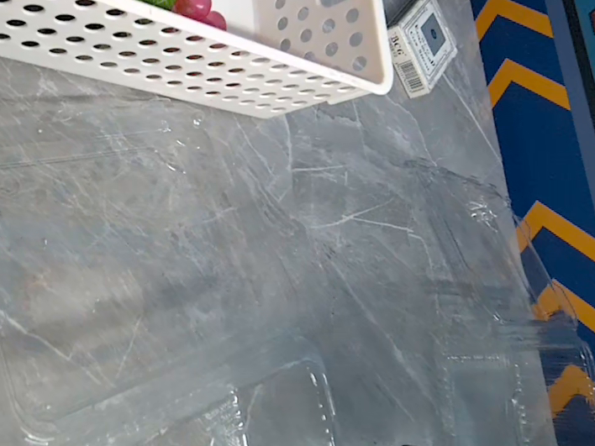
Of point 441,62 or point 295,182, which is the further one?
point 441,62

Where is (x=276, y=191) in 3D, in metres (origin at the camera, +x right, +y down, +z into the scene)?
(-0.017, -0.020, 0.393)

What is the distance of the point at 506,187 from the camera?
0.783 metres

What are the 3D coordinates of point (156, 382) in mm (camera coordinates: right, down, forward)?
(-72, 77, 291)

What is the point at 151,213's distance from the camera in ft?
0.998

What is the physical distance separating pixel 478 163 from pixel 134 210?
447 mm

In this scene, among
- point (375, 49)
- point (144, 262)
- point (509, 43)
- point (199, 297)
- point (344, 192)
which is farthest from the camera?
point (509, 43)

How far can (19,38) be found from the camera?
0.722 ft

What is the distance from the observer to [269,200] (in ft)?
1.272

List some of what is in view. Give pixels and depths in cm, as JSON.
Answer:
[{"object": "basket", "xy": [98, 35], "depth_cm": 23.1}]

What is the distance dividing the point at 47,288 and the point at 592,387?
24.91 inches

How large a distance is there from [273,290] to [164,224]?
0.307ft

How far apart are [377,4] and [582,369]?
19.84 inches

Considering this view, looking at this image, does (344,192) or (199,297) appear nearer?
(199,297)

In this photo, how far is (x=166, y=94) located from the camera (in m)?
0.316

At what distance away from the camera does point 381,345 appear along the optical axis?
0.464m

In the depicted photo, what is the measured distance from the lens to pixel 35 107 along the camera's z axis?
0.827ft

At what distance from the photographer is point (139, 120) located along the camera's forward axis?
305mm
